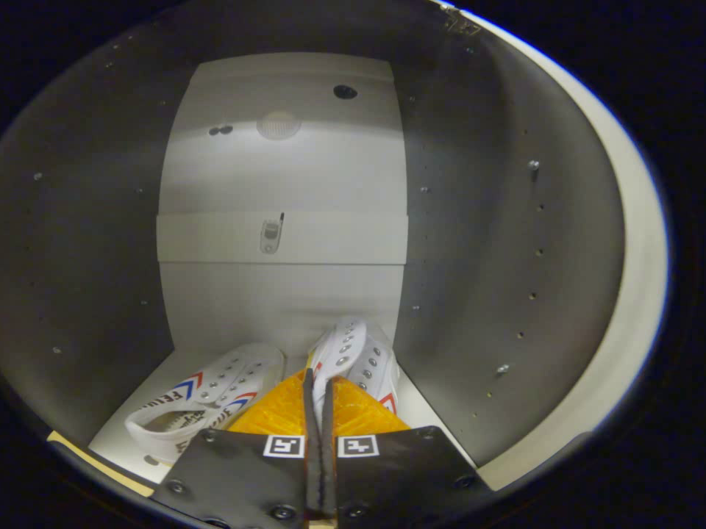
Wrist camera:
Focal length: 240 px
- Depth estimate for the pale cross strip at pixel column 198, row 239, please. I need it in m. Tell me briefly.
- The depth of the pale cross strip at pixel column 198, row 239 is 0.255 m.
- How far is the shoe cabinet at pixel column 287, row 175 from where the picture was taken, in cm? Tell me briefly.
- The camera is separated from the shoe cabinet at pixel column 287, row 175 by 27.4 cm.
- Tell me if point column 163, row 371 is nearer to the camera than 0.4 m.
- yes
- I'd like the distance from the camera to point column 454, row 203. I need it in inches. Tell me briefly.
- The distance from the camera to point column 454, row 203 is 7.9 in.
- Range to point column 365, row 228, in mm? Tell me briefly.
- Point column 365, row 228 lies at roughly 300 mm from the camera.
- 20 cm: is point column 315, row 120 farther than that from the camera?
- yes
